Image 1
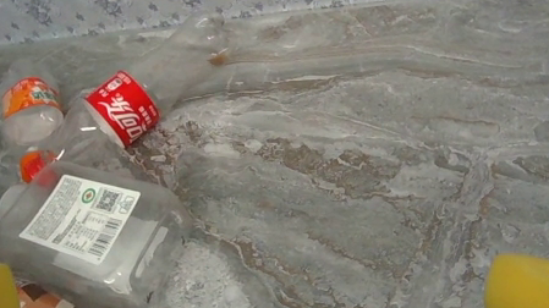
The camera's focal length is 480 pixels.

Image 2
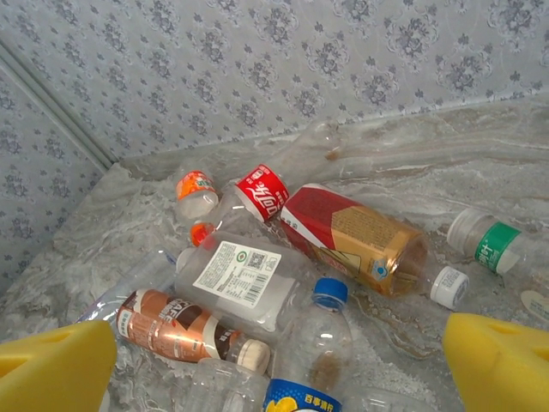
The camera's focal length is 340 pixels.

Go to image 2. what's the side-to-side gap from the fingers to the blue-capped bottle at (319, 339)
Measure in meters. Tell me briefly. It's 0.041 m right.
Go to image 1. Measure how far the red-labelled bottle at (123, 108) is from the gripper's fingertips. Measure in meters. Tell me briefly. 0.367 m away.
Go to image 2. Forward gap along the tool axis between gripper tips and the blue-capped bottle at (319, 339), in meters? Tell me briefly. 0.160 m along the approach axis.
